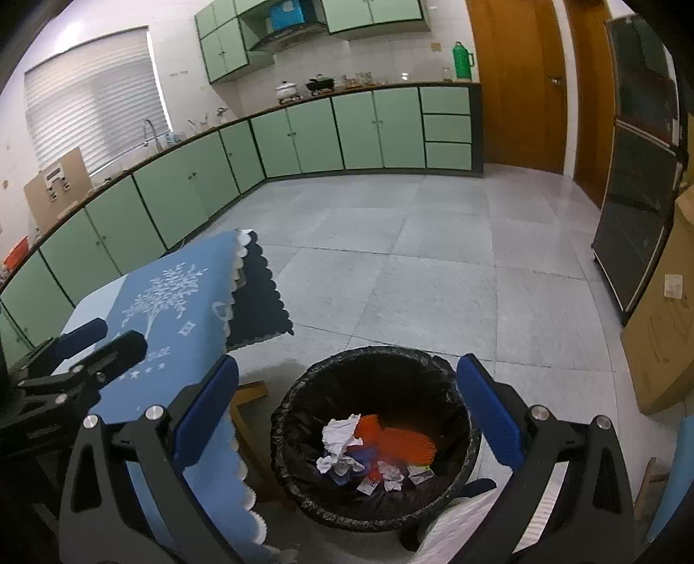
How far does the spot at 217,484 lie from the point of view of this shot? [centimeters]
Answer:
16.6 cm
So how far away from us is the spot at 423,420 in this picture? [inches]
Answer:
19.0 in
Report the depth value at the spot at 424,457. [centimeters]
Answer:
43.6 cm
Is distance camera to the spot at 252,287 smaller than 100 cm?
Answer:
yes
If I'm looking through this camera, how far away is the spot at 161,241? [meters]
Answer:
1.620 m
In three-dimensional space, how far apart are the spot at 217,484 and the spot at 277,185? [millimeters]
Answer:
2593 mm
